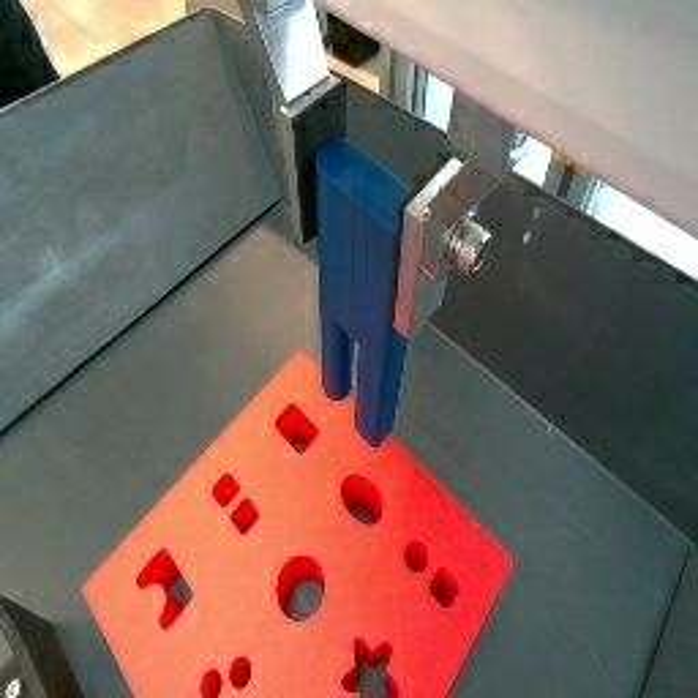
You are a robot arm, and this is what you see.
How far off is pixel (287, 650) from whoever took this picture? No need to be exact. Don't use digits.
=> Twenty-nine centimetres
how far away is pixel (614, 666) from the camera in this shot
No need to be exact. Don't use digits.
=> Thirty-three centimetres
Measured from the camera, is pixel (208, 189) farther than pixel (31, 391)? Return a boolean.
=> True
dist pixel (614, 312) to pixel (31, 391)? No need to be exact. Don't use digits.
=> Fifty-six centimetres
